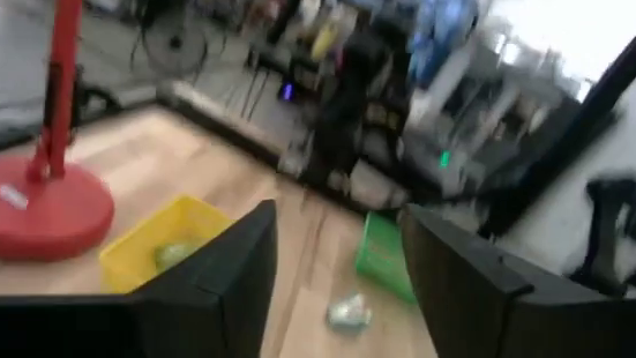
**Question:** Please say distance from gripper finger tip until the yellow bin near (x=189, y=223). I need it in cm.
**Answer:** 39.6 cm

